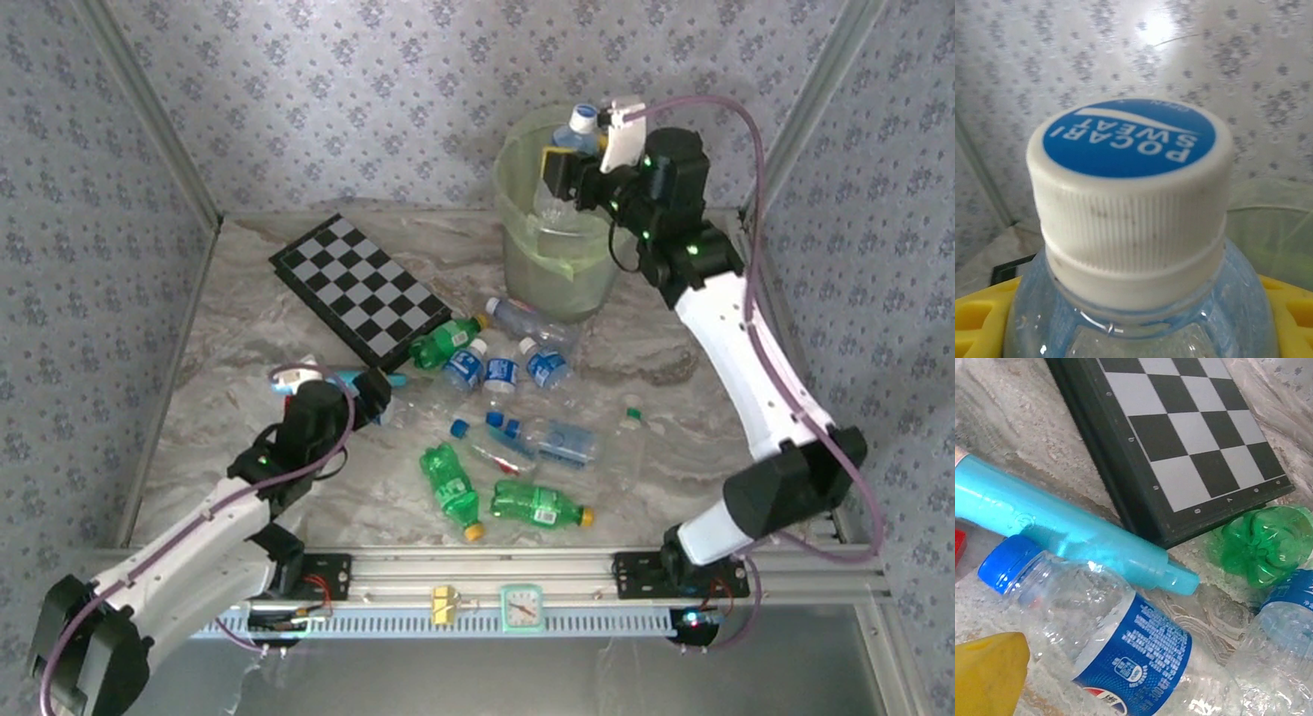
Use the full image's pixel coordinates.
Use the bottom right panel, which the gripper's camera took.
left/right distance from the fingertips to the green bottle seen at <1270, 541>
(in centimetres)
7.1 centimetres right, more or less.

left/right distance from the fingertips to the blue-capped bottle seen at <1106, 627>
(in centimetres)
3.2 centimetres left, more or less.

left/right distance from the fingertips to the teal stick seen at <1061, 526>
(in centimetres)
6.4 centimetres left, more or less.

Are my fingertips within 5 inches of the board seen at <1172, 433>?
no

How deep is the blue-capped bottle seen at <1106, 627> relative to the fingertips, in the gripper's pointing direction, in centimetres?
Approx. 3.9 centimetres.

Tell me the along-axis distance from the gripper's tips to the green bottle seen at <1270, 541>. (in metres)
0.123 metres.

